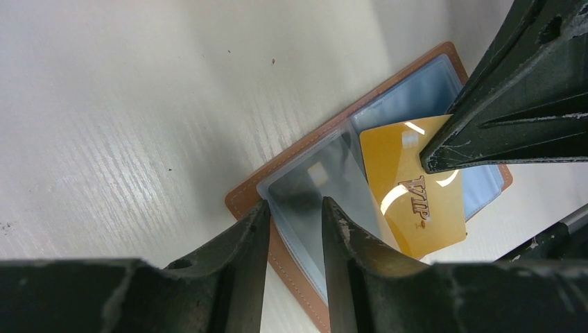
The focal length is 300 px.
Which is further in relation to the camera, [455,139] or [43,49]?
[455,139]

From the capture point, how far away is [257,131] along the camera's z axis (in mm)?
149

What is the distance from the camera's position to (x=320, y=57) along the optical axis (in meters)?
0.155

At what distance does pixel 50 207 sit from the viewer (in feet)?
0.413

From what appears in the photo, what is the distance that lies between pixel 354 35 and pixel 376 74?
0.024 metres

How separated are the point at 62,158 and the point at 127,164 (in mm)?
25

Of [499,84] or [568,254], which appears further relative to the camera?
[568,254]

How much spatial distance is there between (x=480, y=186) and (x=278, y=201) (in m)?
0.139

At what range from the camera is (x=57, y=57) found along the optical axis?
0.121 m

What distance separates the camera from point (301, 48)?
15.1 centimetres

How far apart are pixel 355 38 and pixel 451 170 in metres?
0.087

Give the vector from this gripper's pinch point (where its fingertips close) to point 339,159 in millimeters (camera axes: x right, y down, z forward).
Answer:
(24, -23, 12)

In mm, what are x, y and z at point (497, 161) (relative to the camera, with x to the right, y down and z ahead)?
(100, -3, 149)

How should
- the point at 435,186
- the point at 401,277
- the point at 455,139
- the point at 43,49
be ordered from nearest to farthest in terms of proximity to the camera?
the point at 401,277 < the point at 43,49 < the point at 455,139 < the point at 435,186

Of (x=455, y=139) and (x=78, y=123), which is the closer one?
(x=78, y=123)

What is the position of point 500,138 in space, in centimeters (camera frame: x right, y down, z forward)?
(9.8, -1.4, 14.3)

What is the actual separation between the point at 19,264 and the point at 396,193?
6.28 inches

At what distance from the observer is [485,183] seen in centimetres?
19.9

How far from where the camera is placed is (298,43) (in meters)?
0.151

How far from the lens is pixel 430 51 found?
172mm

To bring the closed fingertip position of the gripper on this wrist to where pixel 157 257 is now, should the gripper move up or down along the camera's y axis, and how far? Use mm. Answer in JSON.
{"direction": "down", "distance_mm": 24}

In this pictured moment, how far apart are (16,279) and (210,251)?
52 millimetres

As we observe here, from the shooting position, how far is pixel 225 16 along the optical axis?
5.47 inches

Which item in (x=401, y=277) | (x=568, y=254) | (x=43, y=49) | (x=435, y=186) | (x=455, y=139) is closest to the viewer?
(x=401, y=277)

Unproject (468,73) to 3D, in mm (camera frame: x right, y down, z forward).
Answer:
(105, -58, 184)

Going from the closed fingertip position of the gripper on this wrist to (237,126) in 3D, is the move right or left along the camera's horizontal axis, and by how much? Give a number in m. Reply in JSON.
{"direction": "left", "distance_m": 0.028}

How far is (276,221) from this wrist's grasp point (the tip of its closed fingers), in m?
0.015
